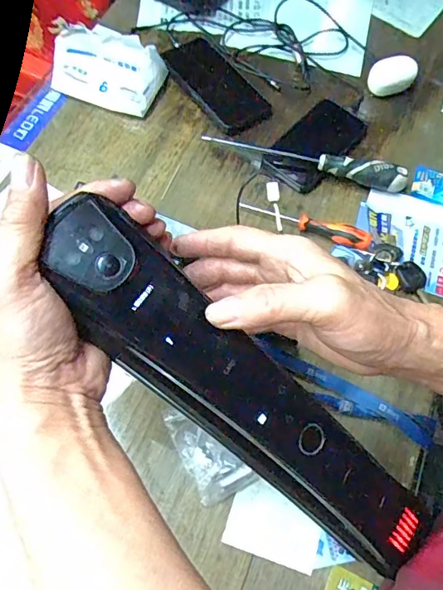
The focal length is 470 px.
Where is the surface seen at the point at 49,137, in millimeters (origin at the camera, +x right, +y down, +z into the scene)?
(-224, -205, 610)

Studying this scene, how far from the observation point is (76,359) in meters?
0.250

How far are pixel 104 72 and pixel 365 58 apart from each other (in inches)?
14.85

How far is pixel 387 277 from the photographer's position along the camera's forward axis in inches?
20.76

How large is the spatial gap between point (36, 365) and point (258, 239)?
14.8cm

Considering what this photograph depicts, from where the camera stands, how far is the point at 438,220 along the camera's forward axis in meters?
0.582

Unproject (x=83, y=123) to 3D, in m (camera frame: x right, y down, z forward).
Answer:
(-0.185, -0.230, 0.626)

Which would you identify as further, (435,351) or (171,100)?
(171,100)

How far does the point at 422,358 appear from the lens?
26.2 centimetres

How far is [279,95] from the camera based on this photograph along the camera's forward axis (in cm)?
65.5

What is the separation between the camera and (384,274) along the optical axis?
1.729 ft

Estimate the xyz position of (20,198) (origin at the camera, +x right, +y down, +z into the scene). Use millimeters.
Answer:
(-98, -47, 229)

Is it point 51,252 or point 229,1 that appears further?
point 229,1

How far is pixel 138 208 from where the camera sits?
274mm

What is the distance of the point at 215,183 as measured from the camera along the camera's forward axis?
59.4 centimetres

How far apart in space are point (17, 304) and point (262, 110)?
527 millimetres

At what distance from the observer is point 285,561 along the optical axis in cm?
42.0

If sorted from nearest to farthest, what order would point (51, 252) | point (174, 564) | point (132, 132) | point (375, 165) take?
point (174, 564)
point (51, 252)
point (375, 165)
point (132, 132)

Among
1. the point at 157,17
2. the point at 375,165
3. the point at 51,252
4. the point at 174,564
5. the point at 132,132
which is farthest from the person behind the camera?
the point at 157,17

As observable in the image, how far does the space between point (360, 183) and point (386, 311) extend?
0.371 meters

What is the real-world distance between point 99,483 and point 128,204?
15.2cm

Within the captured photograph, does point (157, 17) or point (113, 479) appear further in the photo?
point (157, 17)

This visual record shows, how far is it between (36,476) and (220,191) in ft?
1.432
